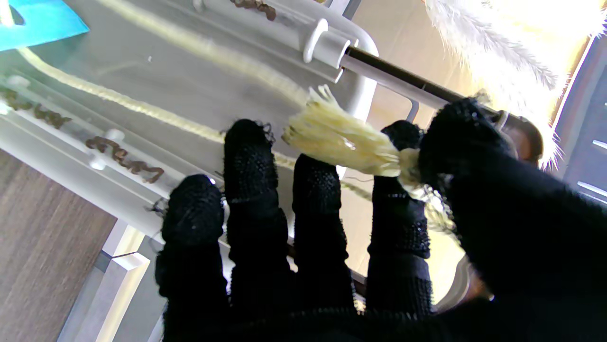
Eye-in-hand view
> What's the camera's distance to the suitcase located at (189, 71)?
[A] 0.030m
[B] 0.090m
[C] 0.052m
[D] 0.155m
[D]
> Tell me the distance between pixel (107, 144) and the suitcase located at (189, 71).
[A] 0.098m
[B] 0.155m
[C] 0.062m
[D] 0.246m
[C]
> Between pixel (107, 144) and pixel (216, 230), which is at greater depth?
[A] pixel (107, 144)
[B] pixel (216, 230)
[A]
